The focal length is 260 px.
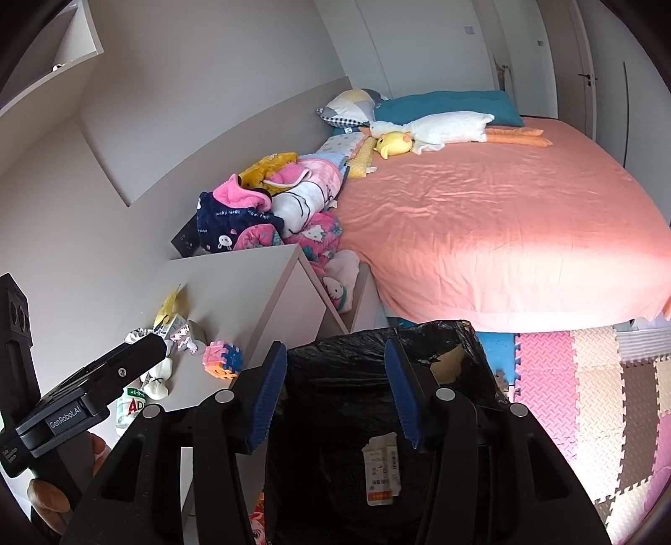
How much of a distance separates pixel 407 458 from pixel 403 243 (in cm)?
62.4

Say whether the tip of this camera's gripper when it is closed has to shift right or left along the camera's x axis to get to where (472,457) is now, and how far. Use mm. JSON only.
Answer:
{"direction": "right", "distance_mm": 34}

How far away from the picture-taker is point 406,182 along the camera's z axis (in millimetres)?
1039

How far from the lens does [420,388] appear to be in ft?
0.264

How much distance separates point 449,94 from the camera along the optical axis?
1.343 m

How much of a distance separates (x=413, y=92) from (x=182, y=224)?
260.5cm

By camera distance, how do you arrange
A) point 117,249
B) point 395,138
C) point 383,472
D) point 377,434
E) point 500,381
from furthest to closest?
point 395,138, point 500,381, point 117,249, point 377,434, point 383,472

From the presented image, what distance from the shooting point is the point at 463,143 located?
45.83 inches

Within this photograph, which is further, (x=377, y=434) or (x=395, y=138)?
(x=395, y=138)

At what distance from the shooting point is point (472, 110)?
1.169m

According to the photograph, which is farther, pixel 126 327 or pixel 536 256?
pixel 536 256

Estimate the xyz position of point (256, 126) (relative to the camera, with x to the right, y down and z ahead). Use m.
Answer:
(-0.370, -0.727, 1.006)

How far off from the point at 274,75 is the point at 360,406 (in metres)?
1.608

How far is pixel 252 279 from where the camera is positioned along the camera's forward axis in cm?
44.4

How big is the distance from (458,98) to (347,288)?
158.3 cm

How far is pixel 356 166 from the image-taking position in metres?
1.224

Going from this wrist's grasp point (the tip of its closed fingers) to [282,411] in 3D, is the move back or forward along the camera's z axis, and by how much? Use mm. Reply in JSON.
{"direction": "forward", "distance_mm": 246}

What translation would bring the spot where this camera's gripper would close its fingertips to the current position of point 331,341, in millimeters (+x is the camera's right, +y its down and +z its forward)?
(-8, 59, 277)

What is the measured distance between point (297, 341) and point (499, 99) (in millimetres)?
1976

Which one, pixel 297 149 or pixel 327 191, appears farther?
pixel 297 149

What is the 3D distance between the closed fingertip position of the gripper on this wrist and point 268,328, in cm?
28.3

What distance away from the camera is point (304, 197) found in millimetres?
860

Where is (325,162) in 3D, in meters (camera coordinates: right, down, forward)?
(-0.044, -0.514, 1.021)

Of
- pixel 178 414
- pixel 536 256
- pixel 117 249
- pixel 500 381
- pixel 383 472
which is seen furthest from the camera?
pixel 500 381

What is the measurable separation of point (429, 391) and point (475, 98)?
1925 mm

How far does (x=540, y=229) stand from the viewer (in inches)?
24.85

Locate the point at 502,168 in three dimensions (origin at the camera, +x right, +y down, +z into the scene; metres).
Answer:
(0.752, -0.513, 0.902)
